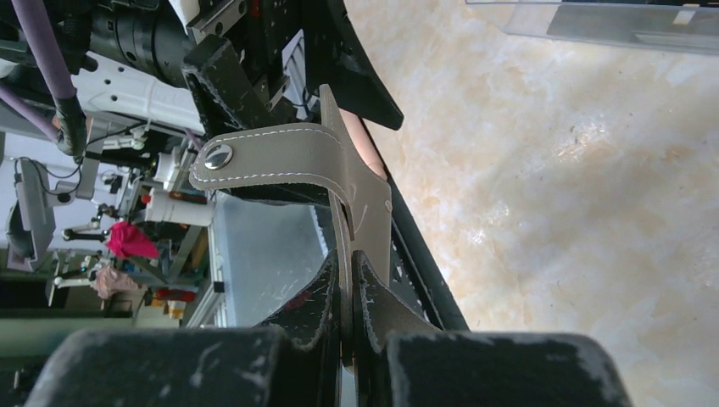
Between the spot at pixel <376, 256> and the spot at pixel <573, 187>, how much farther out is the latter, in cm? Approximately 12.2 centimetres
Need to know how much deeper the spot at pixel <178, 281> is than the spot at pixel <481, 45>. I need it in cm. Approximately 335.4 centimetres
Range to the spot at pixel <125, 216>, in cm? Approximately 274.9 centimetres
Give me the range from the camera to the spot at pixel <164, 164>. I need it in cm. Approximately 138.1 centimetres
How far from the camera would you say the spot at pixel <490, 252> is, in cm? Approximately 33.8 centimetres
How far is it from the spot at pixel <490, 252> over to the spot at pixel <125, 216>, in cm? Approximately 306.8 centimetres
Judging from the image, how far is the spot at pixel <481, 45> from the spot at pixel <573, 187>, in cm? Approximately 18.9 centimetres
